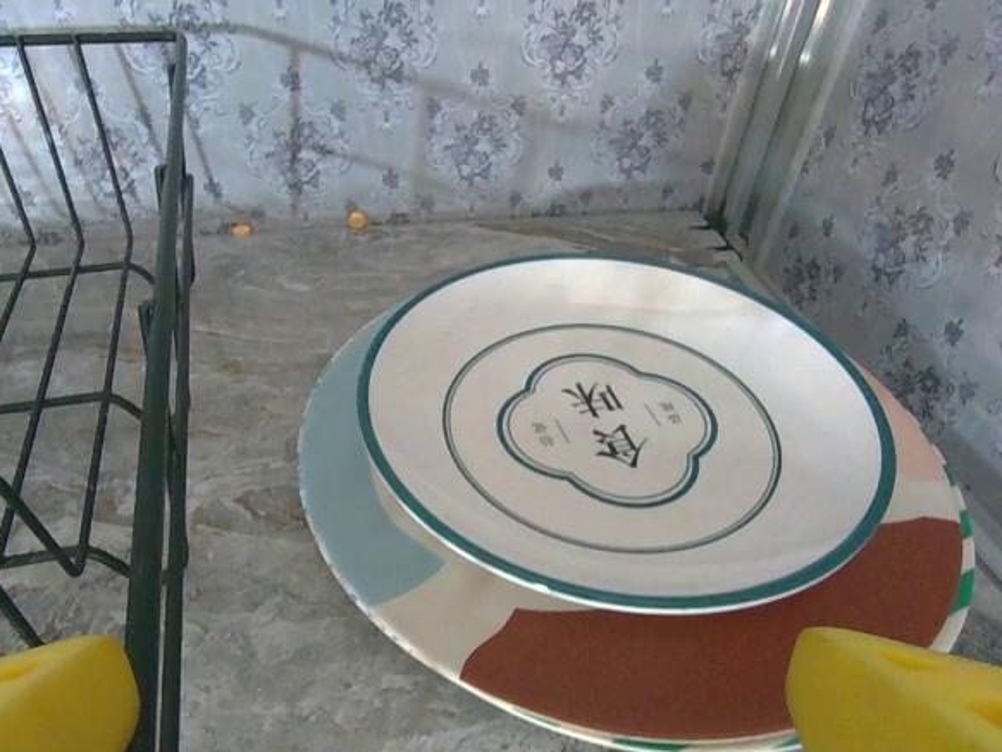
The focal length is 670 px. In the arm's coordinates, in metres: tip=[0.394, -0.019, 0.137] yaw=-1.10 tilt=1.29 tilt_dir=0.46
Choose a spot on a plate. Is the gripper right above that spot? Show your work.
Plate: pixel (625, 434)
Going straight down, the gripper lands: below the image
Error right in the image ≈ 0.069 m
Error up in the image ≈ 0.148 m
Image right, in the arm's axes = (cos(yaw), sin(yaw)) = (cos(-1.10), sin(-1.10)) = (0.454, -0.891)
Image up, in the arm's axes = (-sin(yaw), cos(yaw)) = (0.891, 0.454)
Move = error right × image right + error up × image up = 0.069 × (0.454, -0.891) + 0.148 × (0.891, 0.454) = (0.163, 0.006) m
Goal = tip + move = (0.394, -0.019) + (0.163, 0.006) = (0.557, -0.013) m
Length of the move = √(0.163² + 0.006²) = 0.163 m
Lined up (within 0.02 m)? 0.163 ≥ 0.02, so no
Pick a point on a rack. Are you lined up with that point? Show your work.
Rack: pixel (154, 567)
Going straight down, the gripper lands: below the image
Error right in the image ≈ -0.052 m
Error up in the image ≈ 0.022 m
Image right, in the arm's axes = (cos(yaw), sin(yaw)) = (cos(-1.10), sin(-1.10)) = (0.454, -0.891)
Image up, in the arm's axes = (-sin(yaw), cos(yaw)) = (0.891, 0.454)
Move = error right × image right + error up × image up = -0.052 × (0.454, -0.891) + 0.022 × (0.891, 0.454) = (-0.004, 0.056) m
Goal = tip + move = (0.394, -0.019) + (-0.004, 0.056) = (0.390, 0.037) m
Length of the move = √((-0.004)² + 0.056²) = 0.056 m
Lined up (within 0.02 m)? 0.056 ≥ 0.02, so no
